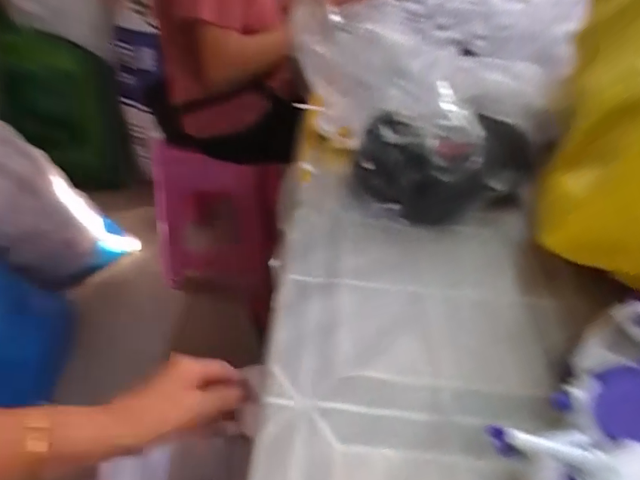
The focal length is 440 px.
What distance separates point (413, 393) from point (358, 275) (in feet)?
0.428

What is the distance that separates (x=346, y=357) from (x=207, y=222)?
1001 millimetres

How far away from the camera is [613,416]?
31.0 cm

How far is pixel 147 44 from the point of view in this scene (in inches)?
39.77

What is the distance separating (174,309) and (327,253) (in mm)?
988

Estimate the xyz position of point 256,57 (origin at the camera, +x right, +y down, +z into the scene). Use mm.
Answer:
(-110, -320, 775)

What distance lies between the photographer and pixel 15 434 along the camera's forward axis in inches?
13.01

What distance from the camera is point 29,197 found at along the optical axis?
98.5cm

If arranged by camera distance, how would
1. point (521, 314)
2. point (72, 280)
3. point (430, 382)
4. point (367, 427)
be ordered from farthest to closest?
1. point (72, 280)
2. point (521, 314)
3. point (430, 382)
4. point (367, 427)

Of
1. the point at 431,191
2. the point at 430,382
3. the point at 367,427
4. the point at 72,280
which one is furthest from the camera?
the point at 72,280

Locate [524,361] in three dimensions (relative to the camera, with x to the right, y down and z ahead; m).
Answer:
(0.178, 0.105, 0.383)

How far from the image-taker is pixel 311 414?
1.091ft

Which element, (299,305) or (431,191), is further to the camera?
(431,191)

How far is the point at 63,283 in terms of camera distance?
3.847 ft

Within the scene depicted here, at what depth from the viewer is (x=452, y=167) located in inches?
17.83

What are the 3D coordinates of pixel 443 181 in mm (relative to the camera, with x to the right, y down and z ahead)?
(128, -60, 457)

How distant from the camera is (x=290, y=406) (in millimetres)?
344

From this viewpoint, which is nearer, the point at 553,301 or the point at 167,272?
the point at 553,301

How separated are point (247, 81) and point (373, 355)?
673mm

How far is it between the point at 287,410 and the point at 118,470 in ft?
1.063

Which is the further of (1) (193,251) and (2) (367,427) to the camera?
(1) (193,251)

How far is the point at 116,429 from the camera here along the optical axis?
35.8cm

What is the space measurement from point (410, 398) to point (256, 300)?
0.933 m
